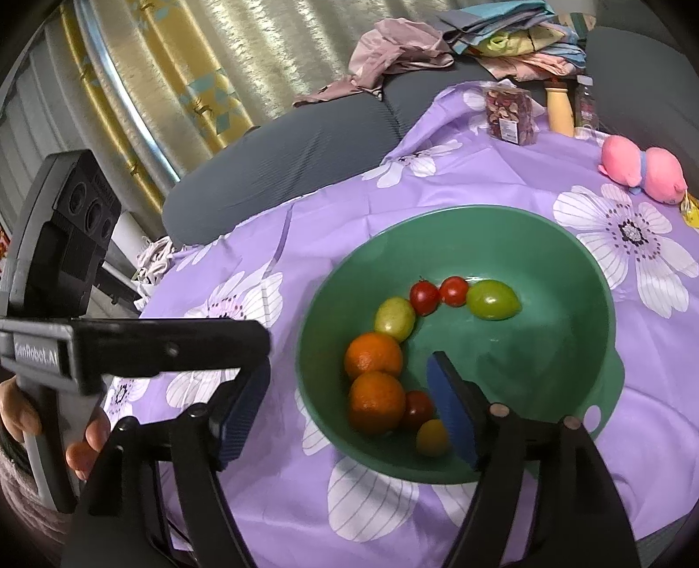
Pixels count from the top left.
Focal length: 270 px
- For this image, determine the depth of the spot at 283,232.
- about 49.4 centimeters
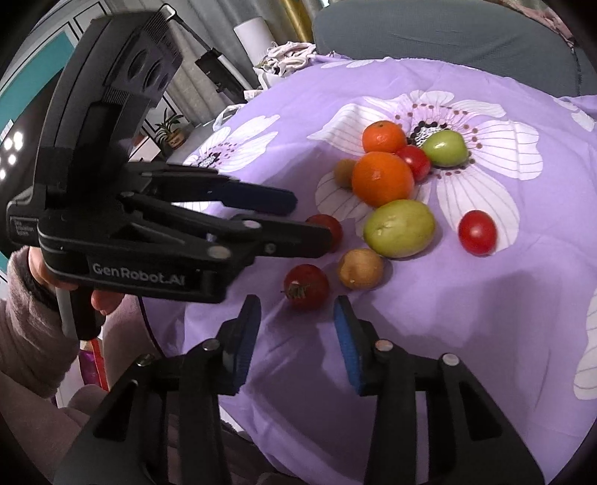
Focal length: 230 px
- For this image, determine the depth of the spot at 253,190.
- about 15.4 centimeters
